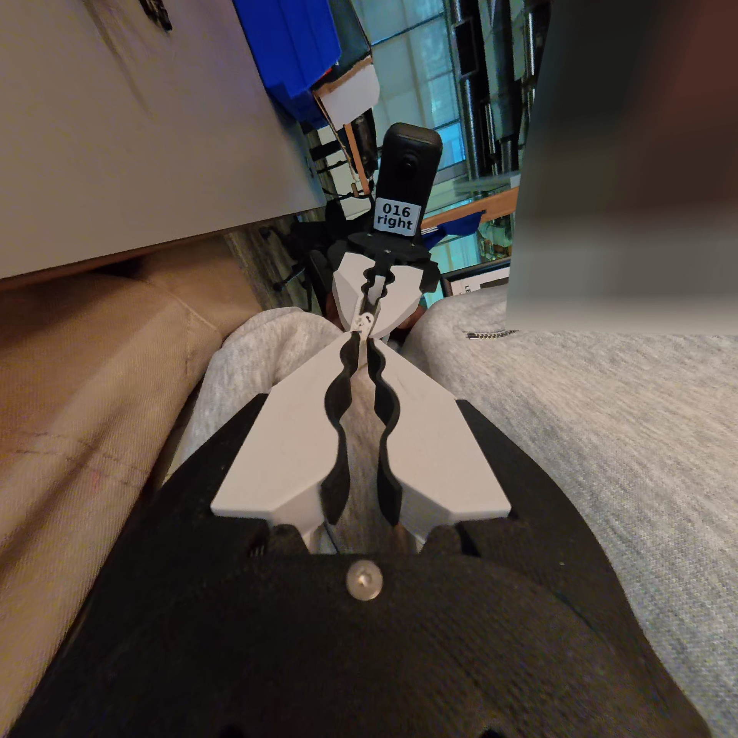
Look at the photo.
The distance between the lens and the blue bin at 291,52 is 36.6 cm.
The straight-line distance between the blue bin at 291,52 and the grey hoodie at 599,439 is 50.5 cm.
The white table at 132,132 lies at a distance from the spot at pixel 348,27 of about 41.9 cm.
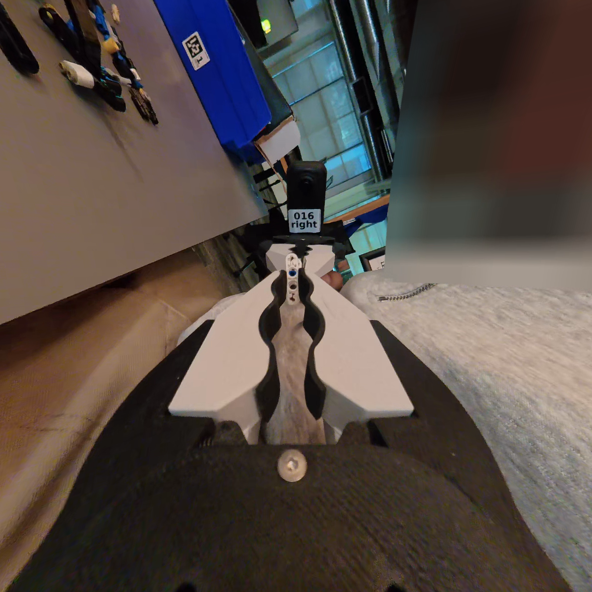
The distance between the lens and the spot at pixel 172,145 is 25.3 cm.
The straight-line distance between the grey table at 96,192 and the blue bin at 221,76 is 40.7 cm.
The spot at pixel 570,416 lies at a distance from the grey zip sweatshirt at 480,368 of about 3.0 cm.
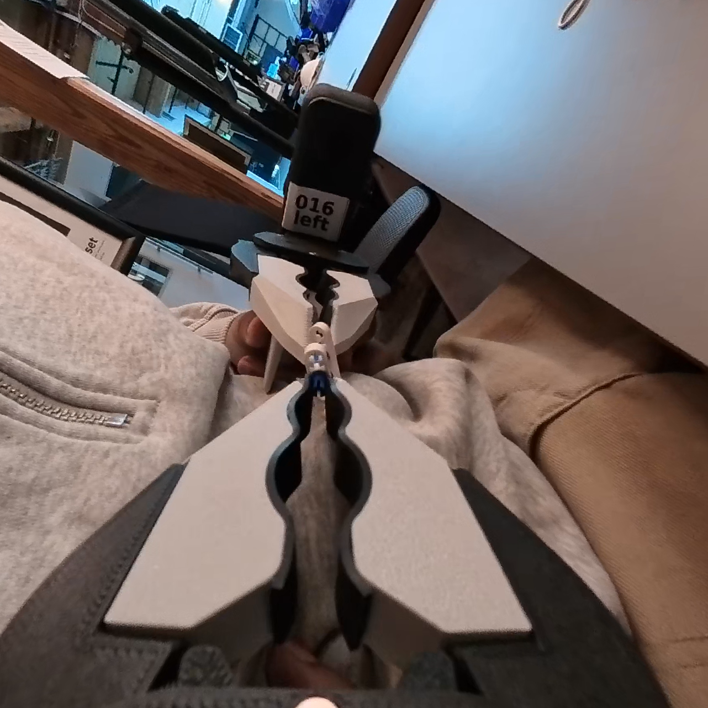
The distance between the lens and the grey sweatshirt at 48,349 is 16.5 cm.
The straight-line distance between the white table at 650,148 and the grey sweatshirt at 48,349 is 23.3 cm.
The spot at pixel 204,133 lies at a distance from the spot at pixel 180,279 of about 289.6 cm.
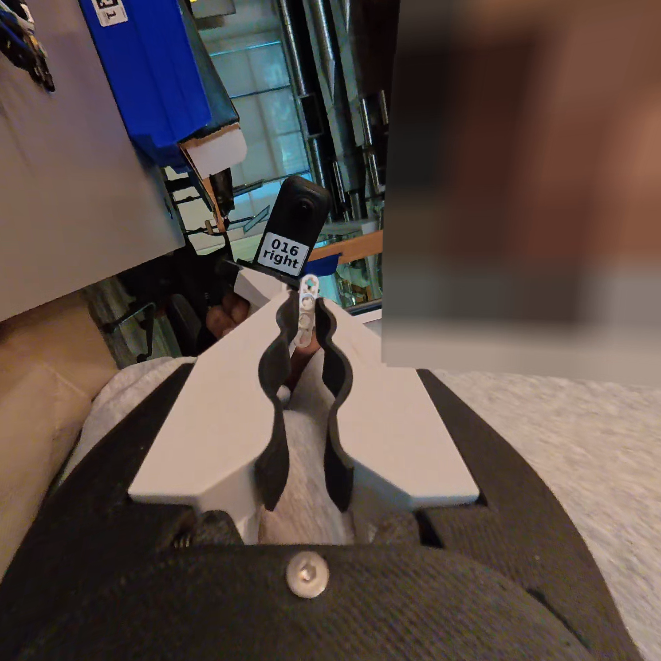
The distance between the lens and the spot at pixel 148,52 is 40.1 cm.
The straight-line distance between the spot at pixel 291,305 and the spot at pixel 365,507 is 7.2 cm.
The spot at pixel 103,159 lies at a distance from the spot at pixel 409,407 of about 32.4 cm.
